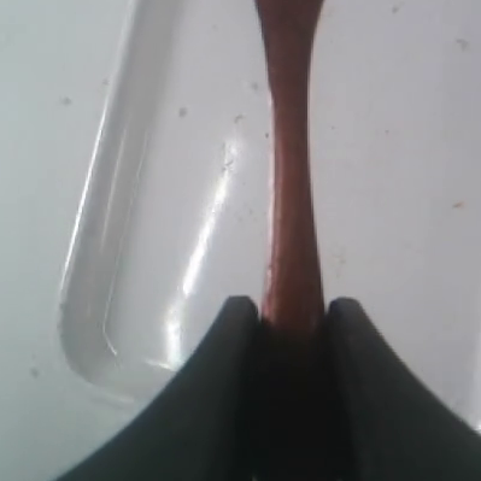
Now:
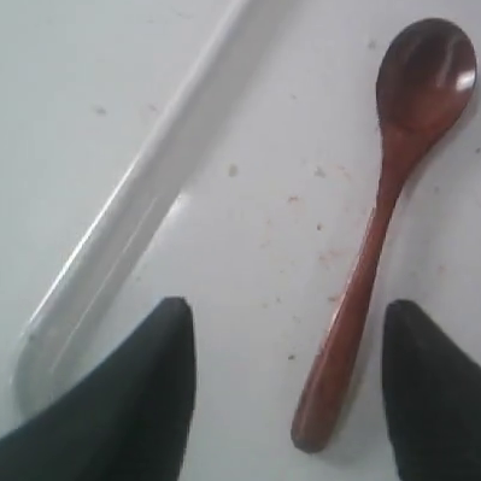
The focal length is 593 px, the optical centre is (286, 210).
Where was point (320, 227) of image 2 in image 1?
[267, 134]
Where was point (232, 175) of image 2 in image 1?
[182, 116]
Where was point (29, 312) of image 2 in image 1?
[56, 289]
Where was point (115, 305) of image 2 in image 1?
[120, 262]
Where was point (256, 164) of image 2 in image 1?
[200, 98]
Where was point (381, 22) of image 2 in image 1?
out of view
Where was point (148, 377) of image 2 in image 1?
on the gripper
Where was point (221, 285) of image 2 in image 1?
[199, 215]
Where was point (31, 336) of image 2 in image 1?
[64, 305]
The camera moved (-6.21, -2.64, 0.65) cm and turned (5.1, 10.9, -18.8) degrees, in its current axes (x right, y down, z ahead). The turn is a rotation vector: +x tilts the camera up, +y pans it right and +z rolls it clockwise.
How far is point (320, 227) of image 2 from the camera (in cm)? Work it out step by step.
In image 1: (267, 134)
Lens distortion: small
With the camera's turn undone = (267, 134) rotated by (-5.1, -10.9, 18.8) degrees = (172, 165)
Parallax in x = 172 - 320 = -148 px
Pixels from centre = 172 - 286 = -114 px
Depth = (focal length * move right - pixels from centre * move ahead) / parallax = (593 * (-6.21) - (-114) * 0.65) / (-148) = (-3682.53 - (-74.1)) / (-148) = -3608.43 / (-148) = 24.4 cm
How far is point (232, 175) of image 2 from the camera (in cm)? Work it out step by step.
In image 1: (182, 116)
Lens distortion: small
With the camera's turn undone = (182, 116) rotated by (-5.1, -10.9, 18.8) degrees = (94, 117)
Parallax in x = 94 - 232 = -138 px
Pixels from centre = 94 - 286 = -192 px
Depth = (focal length * move right - pixels from centre * move ahead) / parallax = (593 * (-6.21) - (-192) * 0.65) / (-138) = (-3682.53 - (-124.8)) / (-138) = -3557.73 / (-138) = 25.8 cm
